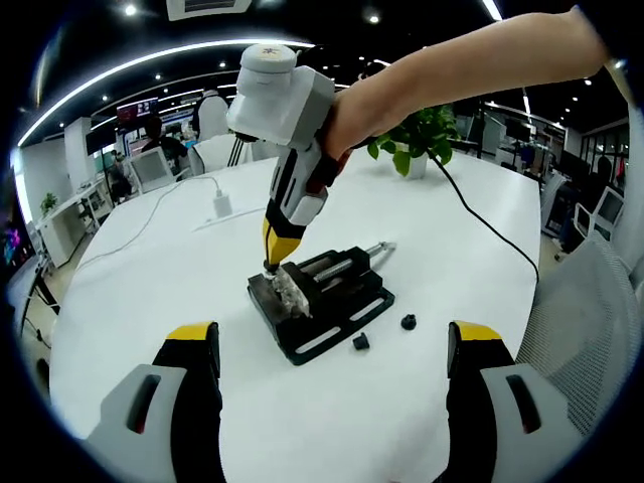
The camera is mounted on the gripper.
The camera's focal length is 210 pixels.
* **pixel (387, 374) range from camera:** 7 inches
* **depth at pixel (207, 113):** 70 inches
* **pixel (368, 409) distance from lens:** 6 inches
